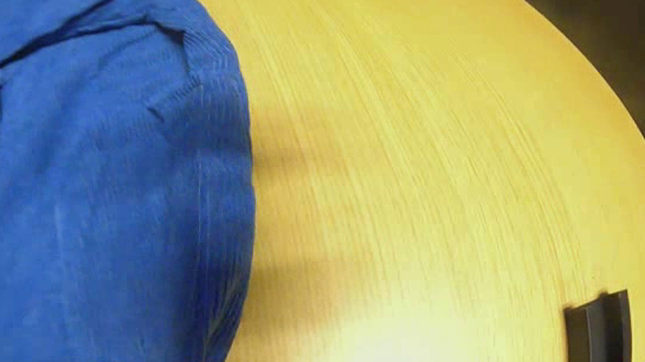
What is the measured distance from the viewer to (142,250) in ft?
0.548

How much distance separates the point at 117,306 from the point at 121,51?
0.215 metres

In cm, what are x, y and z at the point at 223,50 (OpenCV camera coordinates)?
(-5.8, -10.3, 24.2)

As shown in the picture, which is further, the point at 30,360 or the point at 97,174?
the point at 97,174

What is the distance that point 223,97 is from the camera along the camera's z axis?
21.7 centimetres

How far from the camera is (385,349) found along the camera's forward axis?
16.9 cm

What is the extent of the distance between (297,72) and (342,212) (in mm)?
118

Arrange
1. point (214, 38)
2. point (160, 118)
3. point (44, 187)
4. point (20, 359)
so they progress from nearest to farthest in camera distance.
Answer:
point (20, 359)
point (44, 187)
point (160, 118)
point (214, 38)

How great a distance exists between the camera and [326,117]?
237 mm

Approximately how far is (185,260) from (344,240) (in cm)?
8.2

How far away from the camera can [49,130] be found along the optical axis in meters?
0.198

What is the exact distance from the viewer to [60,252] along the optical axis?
0.158m

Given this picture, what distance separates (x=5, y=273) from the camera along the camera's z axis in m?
0.142

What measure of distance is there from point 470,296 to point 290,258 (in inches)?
4.11

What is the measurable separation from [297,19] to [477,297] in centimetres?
25.7

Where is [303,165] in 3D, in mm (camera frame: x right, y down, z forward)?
(-10, -10, 216)

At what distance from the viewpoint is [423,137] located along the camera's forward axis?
9.42 inches

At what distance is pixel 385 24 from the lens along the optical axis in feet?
0.988

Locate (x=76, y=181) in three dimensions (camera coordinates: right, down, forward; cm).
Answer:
(-13.7, -0.5, 18.2)

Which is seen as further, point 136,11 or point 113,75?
point 136,11

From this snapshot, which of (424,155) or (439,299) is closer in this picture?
(439,299)

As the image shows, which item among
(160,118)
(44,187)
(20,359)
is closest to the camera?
(20,359)

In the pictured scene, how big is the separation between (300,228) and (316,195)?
0.93 inches
